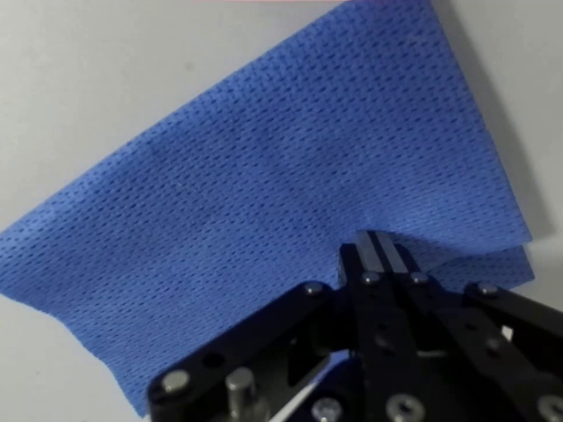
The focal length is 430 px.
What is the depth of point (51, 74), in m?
0.156
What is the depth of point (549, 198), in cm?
17.8
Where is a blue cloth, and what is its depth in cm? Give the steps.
Position in the image: (216, 198)
Edges: (32, 306), (484, 122)
Size in pixels = √((484 - 32)² + (306 - 122)²) = 488 px
True size ≈ 18.4 cm
Distance from the camera = focal length · true size / size in pixels = 430 · 18.4 / 488 = 16.2 cm
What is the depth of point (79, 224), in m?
0.155
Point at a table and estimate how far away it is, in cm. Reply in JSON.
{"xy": [69, 87], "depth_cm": 15.8}
